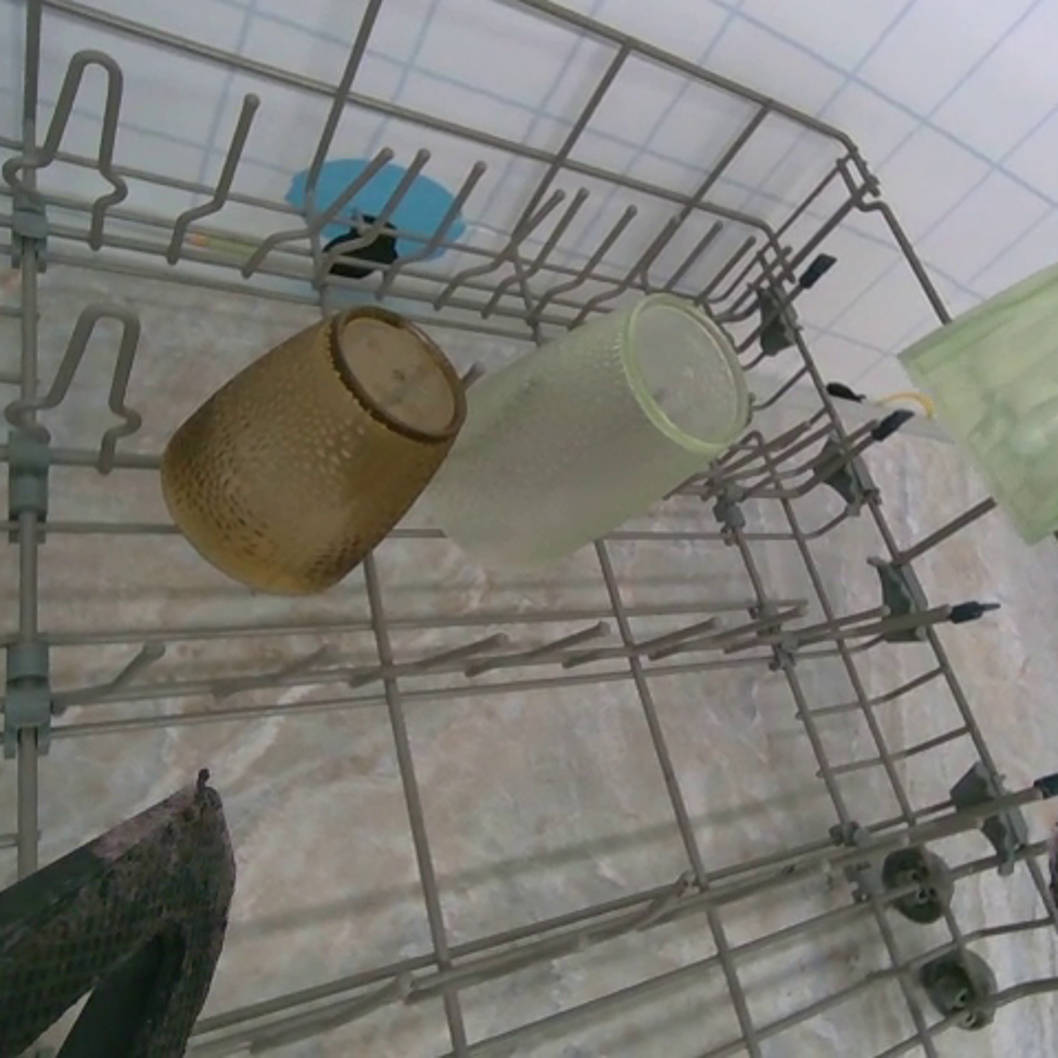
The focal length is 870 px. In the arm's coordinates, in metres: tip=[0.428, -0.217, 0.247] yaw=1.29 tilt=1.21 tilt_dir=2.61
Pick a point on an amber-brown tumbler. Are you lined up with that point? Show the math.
Amber-brown tumbler: at (296, 468)
Where the gripper would land if lowered vertically: (215, 1056)
Error right in the image ≈ -0.035 m, ignoring height (the point only appears right of the landing spot because of the viewpoint)
Error up in the image ≈ 0.137 m
Image right, in the arm's axes = (cos(yaw), sin(yaw)) = (cos(1.29), sin(1.29)) = (0.277, 0.961)
Image up, in the arm's axes = (-sin(yaw), cos(yaw)) = (-0.961, 0.277)
Move = error right · image right + error up · image up = -0.035 · (0.277, 0.961) + 0.137 · (-0.961, 0.277) = (-0.141, 0.004) m
Goal = tip + move = (0.428, -0.217) + (-0.141, 0.004) = (0.287, -0.213) m
Length of the move = √((-0.141)² + 0.004²) = 0.141 m
Lined up (within 0.02 m)? 0.141 ≥ 0.02, so no
